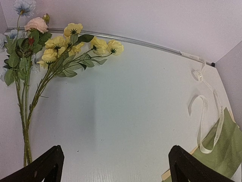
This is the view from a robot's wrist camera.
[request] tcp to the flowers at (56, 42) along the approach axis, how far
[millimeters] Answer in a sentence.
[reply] Depth-wise, along the approach, the flowers at (56, 42) lies in front of the fingers by 277 millimeters.
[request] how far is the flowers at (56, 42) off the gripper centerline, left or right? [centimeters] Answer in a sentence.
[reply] The lateral shift required before the jaws line up with the flowers at (56, 42) is 17.1 centimeters to the left.
